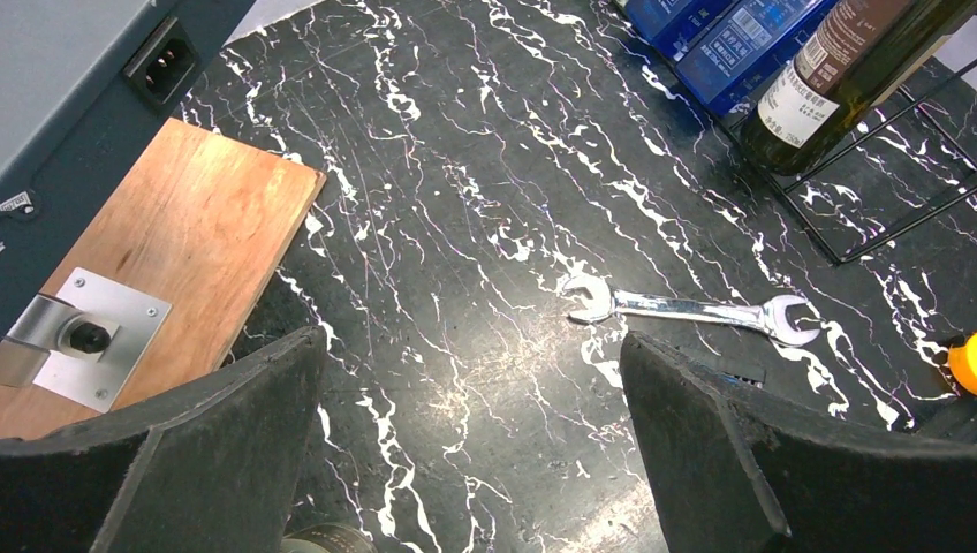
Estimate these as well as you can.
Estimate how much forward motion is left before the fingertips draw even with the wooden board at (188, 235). 24.2 centimetres
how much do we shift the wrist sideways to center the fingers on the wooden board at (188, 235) 26.6 centimetres to the left
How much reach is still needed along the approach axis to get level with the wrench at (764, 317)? 17.7 centimetres
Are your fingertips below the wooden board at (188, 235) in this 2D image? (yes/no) yes
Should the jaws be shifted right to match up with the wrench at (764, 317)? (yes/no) yes
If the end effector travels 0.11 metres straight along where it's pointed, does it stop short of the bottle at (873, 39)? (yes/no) yes
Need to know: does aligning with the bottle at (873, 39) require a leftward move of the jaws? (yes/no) no
